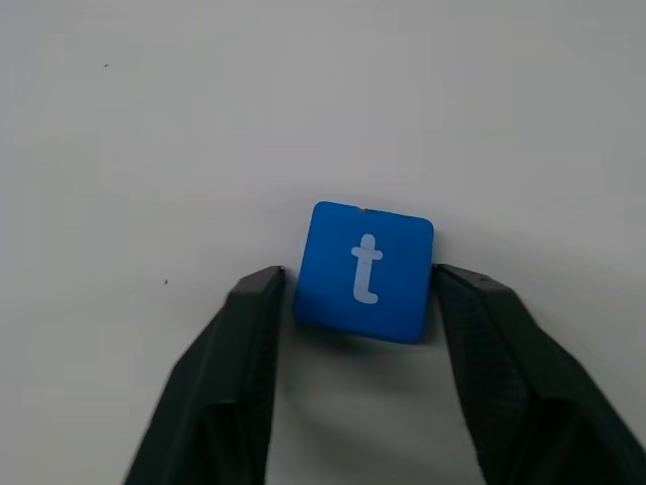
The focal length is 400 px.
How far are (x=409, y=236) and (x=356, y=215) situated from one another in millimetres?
14

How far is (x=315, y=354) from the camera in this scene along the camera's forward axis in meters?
0.101

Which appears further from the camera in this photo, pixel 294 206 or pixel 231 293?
pixel 294 206

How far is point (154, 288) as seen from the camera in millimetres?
110

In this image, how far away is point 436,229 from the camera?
0.368 ft

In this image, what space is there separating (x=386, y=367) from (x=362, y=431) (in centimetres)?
1.6

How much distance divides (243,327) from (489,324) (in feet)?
0.143

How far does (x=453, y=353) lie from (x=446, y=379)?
0.014 metres

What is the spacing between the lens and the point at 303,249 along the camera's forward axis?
110 mm

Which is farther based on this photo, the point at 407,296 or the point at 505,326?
the point at 407,296

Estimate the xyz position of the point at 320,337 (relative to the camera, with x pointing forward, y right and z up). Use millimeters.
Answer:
(103, 1, -25)

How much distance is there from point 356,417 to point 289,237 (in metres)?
0.049

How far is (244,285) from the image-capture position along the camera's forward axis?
0.086 m

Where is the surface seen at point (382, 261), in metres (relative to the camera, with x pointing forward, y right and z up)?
(0.097, 0.016, -0.005)

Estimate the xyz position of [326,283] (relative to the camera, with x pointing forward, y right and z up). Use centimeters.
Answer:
(9.6, 0.2, -1.0)

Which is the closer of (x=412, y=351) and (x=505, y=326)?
(x=505, y=326)

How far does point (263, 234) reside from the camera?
0.367 feet

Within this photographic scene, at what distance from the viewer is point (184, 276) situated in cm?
11.0

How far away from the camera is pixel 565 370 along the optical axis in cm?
6.4

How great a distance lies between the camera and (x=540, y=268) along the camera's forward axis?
108mm
